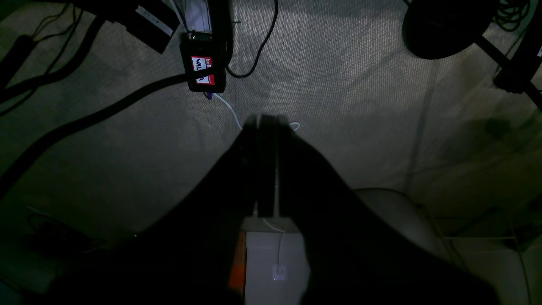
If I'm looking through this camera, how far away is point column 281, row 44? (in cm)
32.5 cm
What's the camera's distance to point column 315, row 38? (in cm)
32.0 cm
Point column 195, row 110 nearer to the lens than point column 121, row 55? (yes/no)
no
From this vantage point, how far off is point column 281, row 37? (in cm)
31.8 cm
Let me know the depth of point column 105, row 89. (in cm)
35.3 cm
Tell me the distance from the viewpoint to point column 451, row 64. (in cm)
35.0 cm
